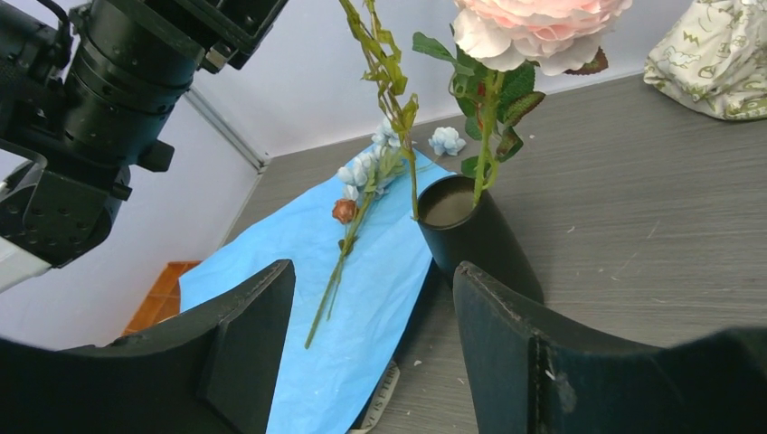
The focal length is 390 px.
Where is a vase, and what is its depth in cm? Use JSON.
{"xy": [467, 232], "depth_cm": 35.4}
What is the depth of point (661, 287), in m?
0.430
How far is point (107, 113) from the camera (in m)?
0.225
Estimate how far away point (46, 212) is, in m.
0.243
